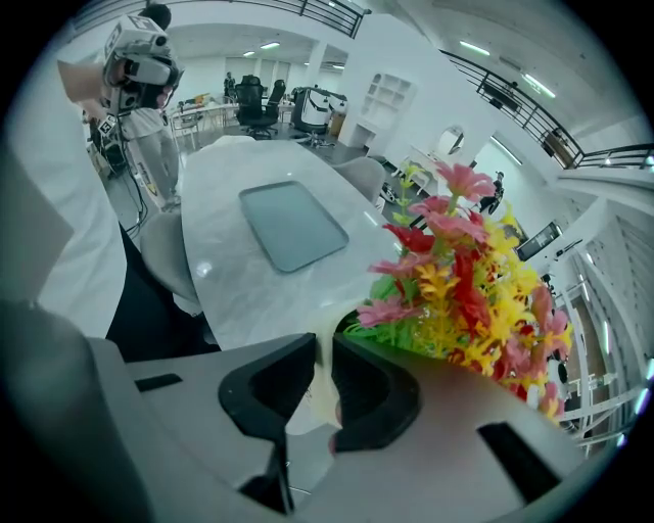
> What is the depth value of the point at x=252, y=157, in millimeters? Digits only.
609
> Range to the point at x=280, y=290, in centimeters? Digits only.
34.0
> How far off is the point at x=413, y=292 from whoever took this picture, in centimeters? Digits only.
8.2
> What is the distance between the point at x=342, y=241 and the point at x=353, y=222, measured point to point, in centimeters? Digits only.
11.0
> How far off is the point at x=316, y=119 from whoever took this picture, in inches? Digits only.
112.8
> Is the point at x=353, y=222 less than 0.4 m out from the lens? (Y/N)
N
